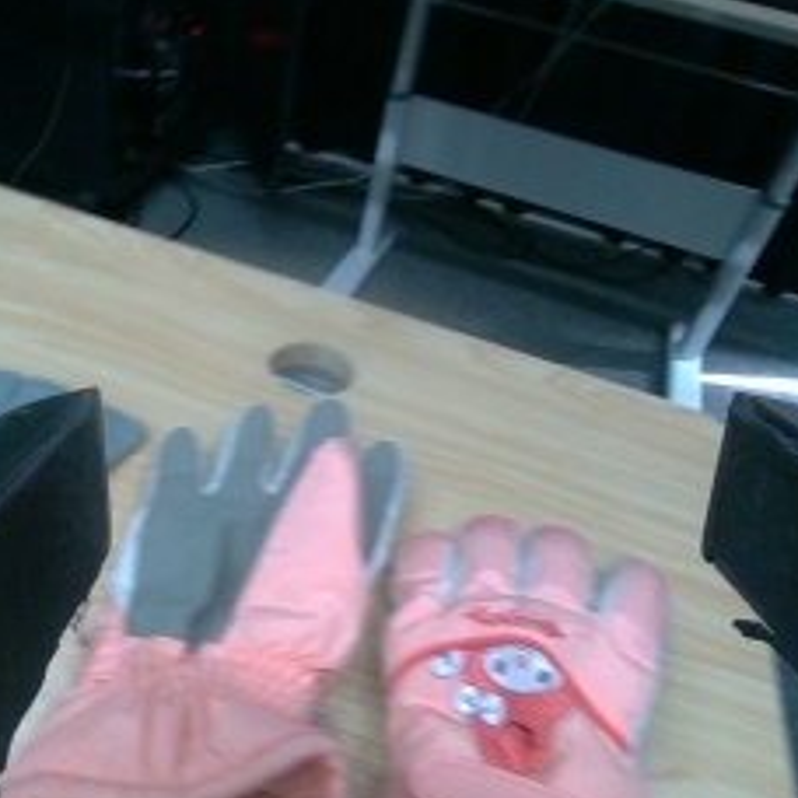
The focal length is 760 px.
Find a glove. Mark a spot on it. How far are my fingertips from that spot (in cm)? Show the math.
Where the fingertips would meet: pixel (390, 456), depth ≈ 11.2 cm
Glove: pixel (519, 659), depth ≈ 25.3 cm
Forward = object depth - fingertip depth = 25.3 - 11.2 = 14.1 cm
Right of the fingertips ≈ 5.5 cm
Down from the fingertips ≈ 7.8 cm
Straight-line distance = √(forward² + right² + down²) = √(14.1² + 5.5² + 7.8²) = 17.0 cm
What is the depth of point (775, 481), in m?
0.08
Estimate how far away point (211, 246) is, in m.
1.72
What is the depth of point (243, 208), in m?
1.90
